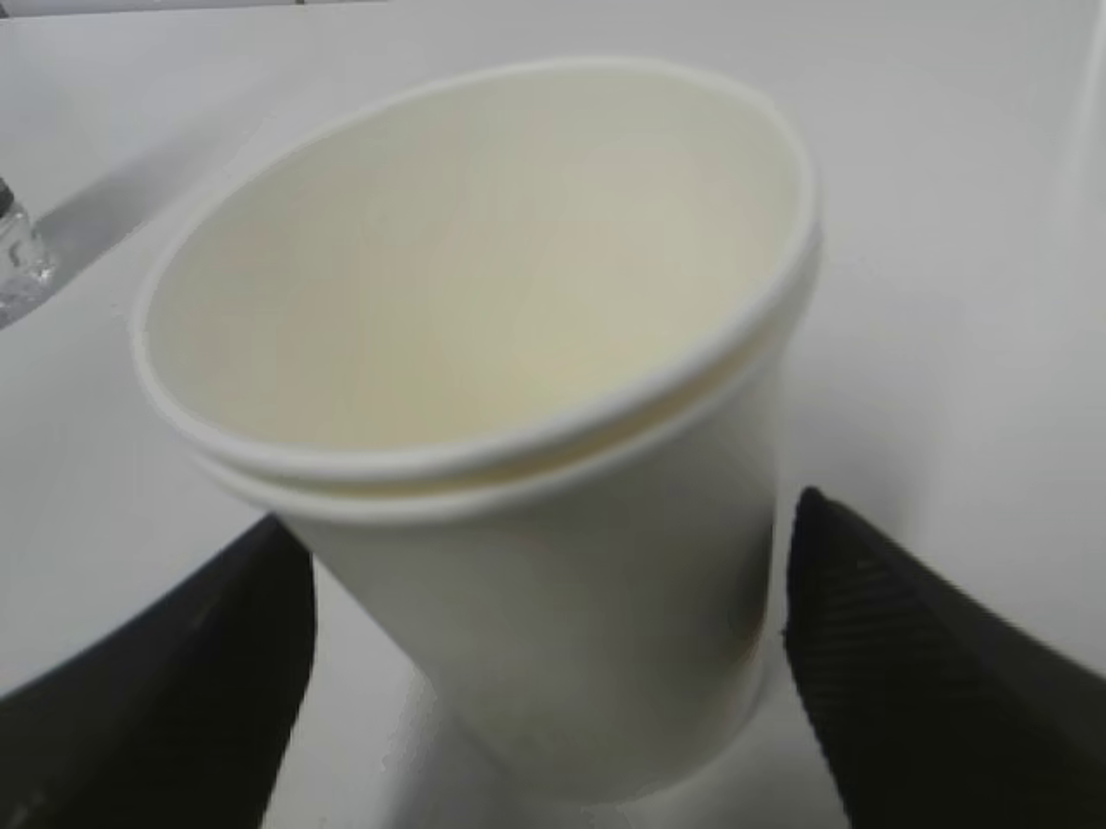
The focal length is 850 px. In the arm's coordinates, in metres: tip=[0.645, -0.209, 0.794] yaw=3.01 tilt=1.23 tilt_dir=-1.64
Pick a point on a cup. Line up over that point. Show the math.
Cup: at (474, 337)
Spot straight below the gripper: (585, 681)
Gap right in the image ≈ -0.008 m
Gap up in the image ≈ 0.032 m
Image right, in the arm's axes = (cos(yaw), sin(yaw)) = (cos(3.01), sin(3.01)) = (-0.991, 0.131)
Image up, in the arm's axes = (-sin(yaw), cos(yaw)) = (-0.131, -0.991)
Move = gap right × image right + gap up × image up = -0.008 × (-0.991, 0.131) + 0.032 × (-0.131, -0.991) = (0.004, -0.033) m
Target = tip + move = (0.645, -0.209) + (0.004, -0.033) = (0.649, -0.242) m
Distance to move = √(0.004² + (-0.033)²) = 0.033 m
Lined up to begin with (within 0.02 m)? 0.033 ≥ 0.02, so no
